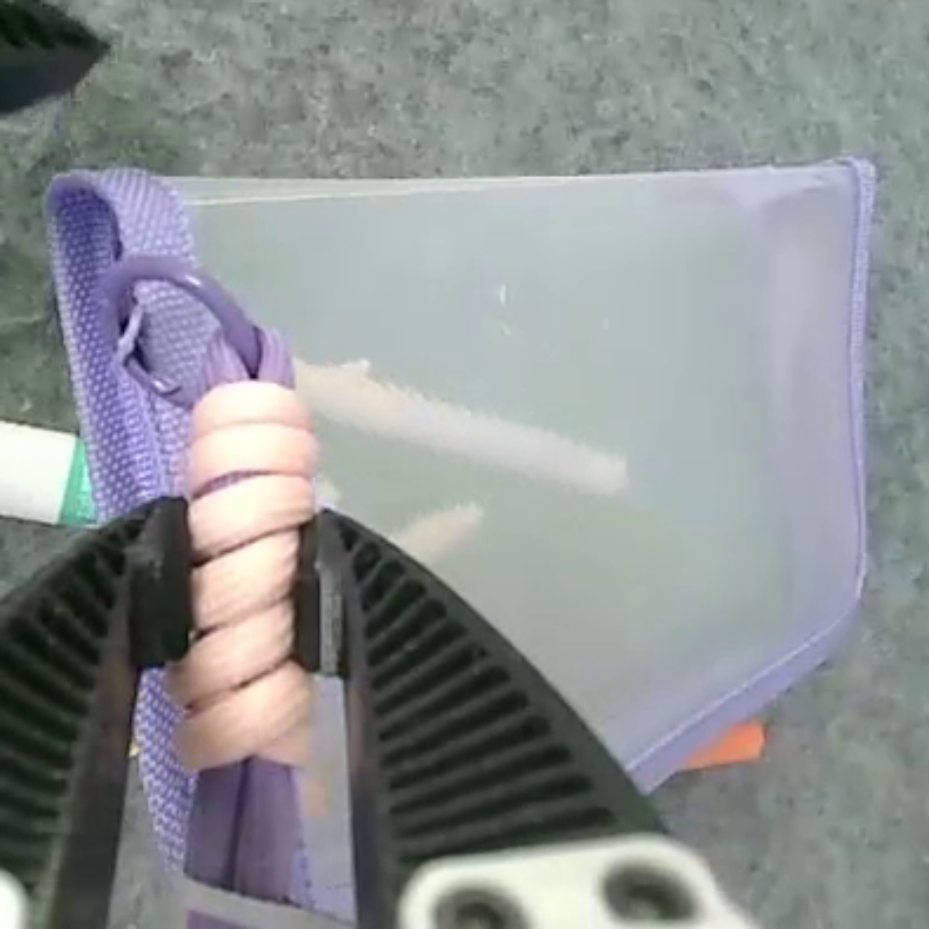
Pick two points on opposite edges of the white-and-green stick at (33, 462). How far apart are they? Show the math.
Physical size ≈ 2.0 cm
Edges: (21, 521), (40, 429)
Size in the image = √((40 - 21)² + (521 - 429)²) = 94 px
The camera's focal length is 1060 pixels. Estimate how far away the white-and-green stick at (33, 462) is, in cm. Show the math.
Depth = focal length · physical size / size in the image = 1060 · 2.0 / 94 = 22.6 cm
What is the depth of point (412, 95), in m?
0.283
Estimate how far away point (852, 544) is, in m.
0.290
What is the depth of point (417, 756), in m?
0.090
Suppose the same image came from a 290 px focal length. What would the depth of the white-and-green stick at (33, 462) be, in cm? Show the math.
Depth = focal length · physical size / size in the image = 290 · 2.0 / 94 = 6.2 cm
